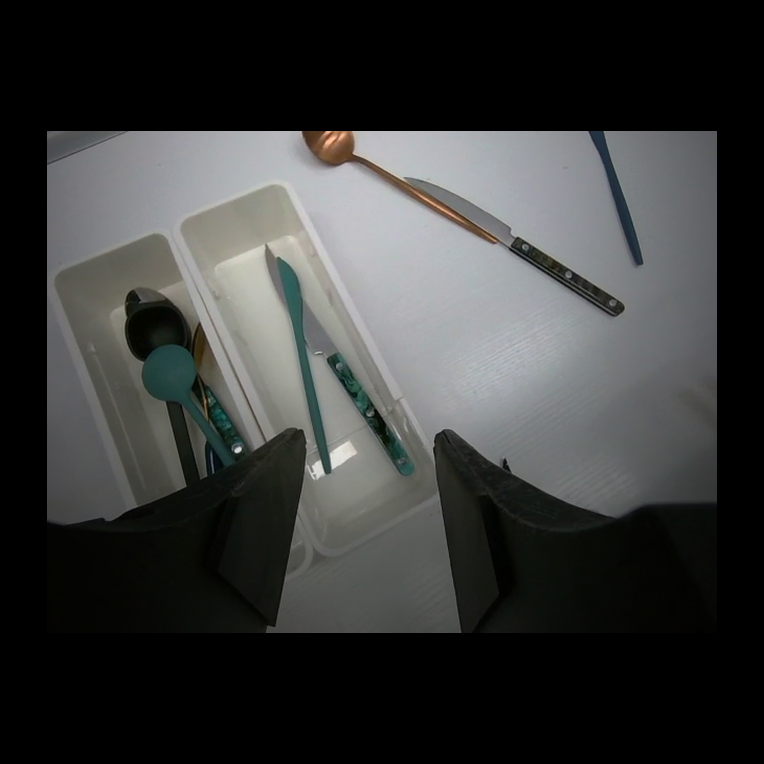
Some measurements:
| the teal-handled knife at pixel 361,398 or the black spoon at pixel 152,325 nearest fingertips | The teal-handled knife. |
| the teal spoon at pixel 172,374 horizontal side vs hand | Left. |
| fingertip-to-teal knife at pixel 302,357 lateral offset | Left: 2.4 in. |
